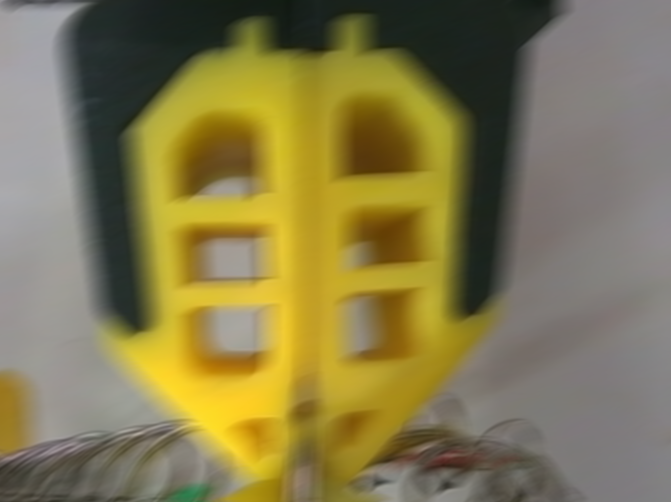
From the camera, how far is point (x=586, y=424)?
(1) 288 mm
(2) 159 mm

(1)

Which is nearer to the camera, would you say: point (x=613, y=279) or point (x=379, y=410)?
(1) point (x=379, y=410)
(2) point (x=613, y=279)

(1)

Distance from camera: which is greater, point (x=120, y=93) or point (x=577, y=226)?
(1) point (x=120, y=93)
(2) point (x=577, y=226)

(2)

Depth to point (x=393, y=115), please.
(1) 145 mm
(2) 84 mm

(2)

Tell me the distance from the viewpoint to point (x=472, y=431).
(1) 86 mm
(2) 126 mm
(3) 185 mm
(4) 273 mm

(4)

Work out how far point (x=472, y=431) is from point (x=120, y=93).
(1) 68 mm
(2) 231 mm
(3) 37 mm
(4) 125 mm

(2)

